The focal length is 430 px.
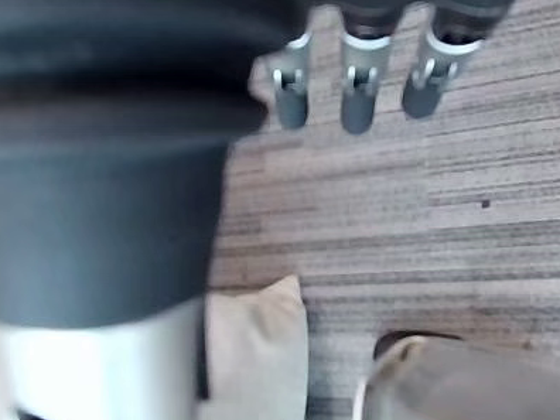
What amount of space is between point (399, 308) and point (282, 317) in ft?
0.460

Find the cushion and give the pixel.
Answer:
(255, 416)

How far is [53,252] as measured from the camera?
8.0 cm

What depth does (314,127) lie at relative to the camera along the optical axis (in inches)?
23.79

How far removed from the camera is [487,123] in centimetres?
47.4

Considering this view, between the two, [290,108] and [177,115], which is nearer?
[177,115]

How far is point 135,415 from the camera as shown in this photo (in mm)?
89

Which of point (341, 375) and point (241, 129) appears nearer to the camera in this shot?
point (241, 129)

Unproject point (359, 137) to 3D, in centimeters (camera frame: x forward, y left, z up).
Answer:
(56.3, -10.6, 9.6)

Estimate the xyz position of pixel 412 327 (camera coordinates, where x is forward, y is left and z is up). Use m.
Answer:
(0.484, -0.153, -0.136)

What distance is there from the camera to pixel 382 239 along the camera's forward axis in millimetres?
519

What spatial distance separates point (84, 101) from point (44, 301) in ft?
0.157

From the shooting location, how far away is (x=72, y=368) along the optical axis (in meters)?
0.084

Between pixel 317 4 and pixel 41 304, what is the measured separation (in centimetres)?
7.5

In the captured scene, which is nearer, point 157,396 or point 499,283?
point 157,396

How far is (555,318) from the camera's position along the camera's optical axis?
0.423 metres

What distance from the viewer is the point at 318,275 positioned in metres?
0.556

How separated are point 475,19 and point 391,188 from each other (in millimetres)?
441
